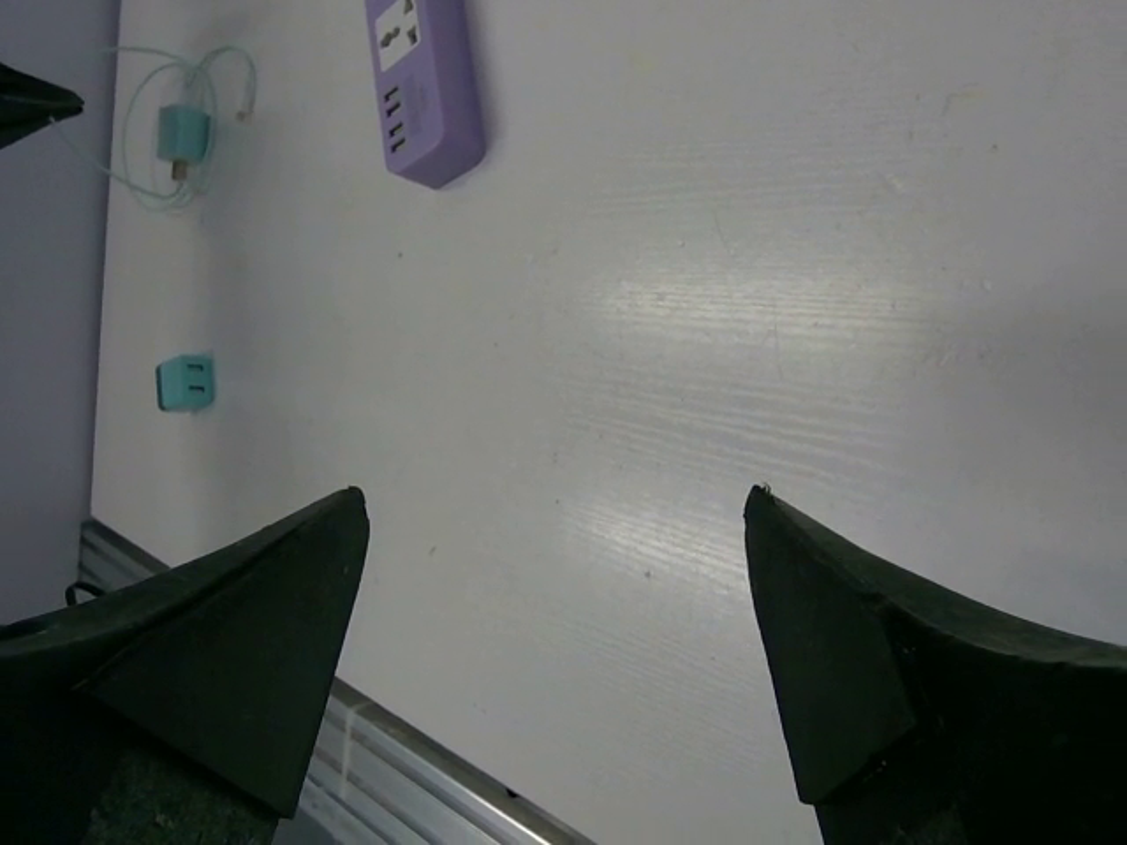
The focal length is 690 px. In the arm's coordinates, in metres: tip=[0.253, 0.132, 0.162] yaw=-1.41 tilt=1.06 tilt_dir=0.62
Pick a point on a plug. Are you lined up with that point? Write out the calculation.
Plug: pixel (432, 127)
Where the gripper would land, going straight down: (816, 473)
Offset right in the image ~ -0.187 m
Offset up in the image ~ 0.177 m
Image right, in the arm's axes = (cos(yaw), sin(yaw)) = (cos(-1.41), sin(-1.41)) = (0.160, -0.987)
Image up, in the arm's axes = (-sin(yaw), cos(yaw)) = (0.987, 0.160)
Move = offset right * image right + offset up * image up = -0.187 * (0.160, -0.987) + 0.177 * (0.987, 0.160) = (0.145, 0.213) m
Goal = tip + move = (0.253, 0.132) + (0.145, 0.213) = (0.398, 0.345) m
Length of the move = sqrt(0.145**2 + 0.213**2) = 0.258 m
Lined up (within 0.02 m)? 0.258 >= 0.02, so no
